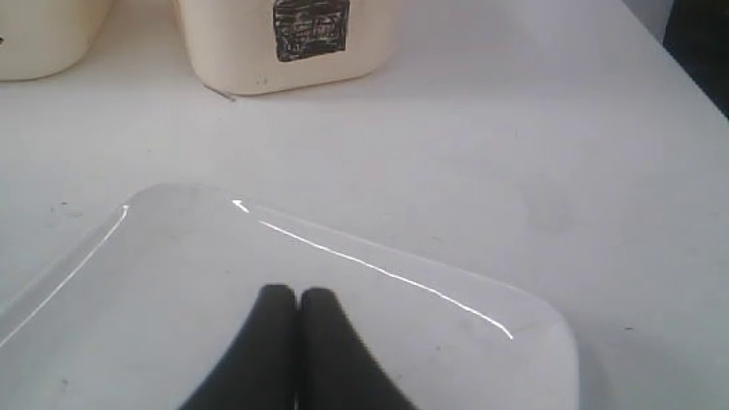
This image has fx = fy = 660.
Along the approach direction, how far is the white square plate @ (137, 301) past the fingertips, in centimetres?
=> 19.9 centimetres
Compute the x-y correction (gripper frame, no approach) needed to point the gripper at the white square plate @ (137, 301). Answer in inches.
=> Left by 3.2 inches, down by 4.7 inches
